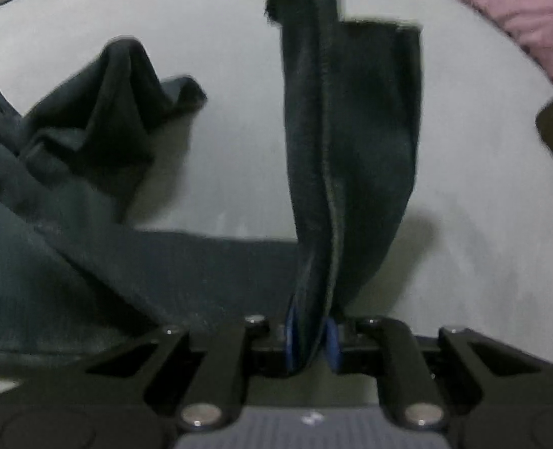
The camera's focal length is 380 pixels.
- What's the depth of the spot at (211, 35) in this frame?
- ~46.3 centimeters
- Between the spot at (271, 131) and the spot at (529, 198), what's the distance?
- ~23.3 centimeters
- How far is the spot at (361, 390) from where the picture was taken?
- ~18.4 centimeters
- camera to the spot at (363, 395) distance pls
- ~18.2 centimeters
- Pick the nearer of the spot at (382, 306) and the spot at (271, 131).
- the spot at (382, 306)
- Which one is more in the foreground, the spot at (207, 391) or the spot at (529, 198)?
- the spot at (207, 391)
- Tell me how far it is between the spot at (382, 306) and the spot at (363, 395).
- ~5.7 centimeters
